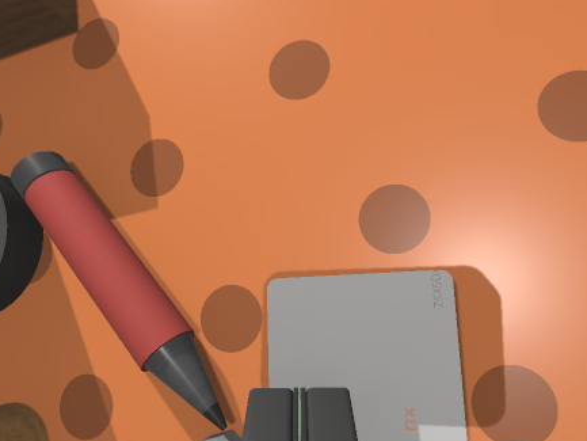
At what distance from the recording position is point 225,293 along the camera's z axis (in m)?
0.143

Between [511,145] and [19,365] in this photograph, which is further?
[19,365]

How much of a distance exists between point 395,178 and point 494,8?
58 millimetres

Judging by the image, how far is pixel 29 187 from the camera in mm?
149

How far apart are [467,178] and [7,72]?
0.178 m

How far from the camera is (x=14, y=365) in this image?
0.526ft

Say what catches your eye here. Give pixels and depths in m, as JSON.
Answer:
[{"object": "marker", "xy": [115, 280], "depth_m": 0.135}, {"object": "block", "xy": [11, 12], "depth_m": 0.164}, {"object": "card", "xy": [381, 369], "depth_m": 0.125}]

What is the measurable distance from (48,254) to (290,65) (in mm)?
108

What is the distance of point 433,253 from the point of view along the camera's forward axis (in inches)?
5.03

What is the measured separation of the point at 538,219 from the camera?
0.399 ft

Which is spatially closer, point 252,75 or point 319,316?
point 319,316

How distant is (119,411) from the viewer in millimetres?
146

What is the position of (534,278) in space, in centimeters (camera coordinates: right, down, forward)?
(6.4, 1.5, 11.9)

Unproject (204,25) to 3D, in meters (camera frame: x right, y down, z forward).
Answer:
(-0.031, -0.068, 0.163)

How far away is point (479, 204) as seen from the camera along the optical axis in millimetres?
127

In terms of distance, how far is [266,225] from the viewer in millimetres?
143

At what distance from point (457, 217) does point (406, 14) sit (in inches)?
2.59
